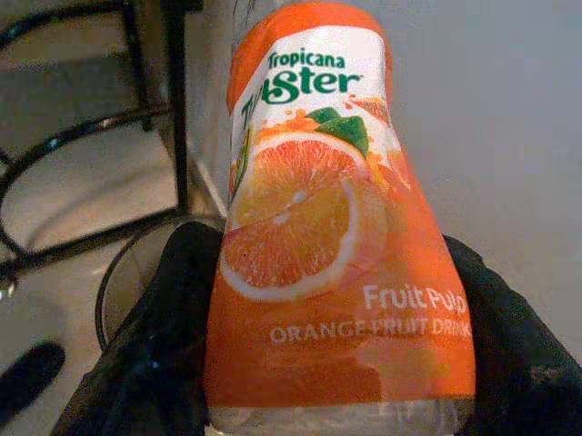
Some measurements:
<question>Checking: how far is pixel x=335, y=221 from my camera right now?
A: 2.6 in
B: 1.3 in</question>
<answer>A</answer>
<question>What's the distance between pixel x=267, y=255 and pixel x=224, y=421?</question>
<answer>1.1 in</answer>
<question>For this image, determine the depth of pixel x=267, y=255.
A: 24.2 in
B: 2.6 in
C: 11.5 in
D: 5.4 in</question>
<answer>B</answer>
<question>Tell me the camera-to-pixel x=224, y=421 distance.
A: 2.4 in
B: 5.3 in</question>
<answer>A</answer>
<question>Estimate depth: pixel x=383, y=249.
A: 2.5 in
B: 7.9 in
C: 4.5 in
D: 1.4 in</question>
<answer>A</answer>
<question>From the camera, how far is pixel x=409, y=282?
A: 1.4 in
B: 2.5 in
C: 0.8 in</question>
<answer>B</answer>
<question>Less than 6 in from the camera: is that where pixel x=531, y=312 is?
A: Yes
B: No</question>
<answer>A</answer>
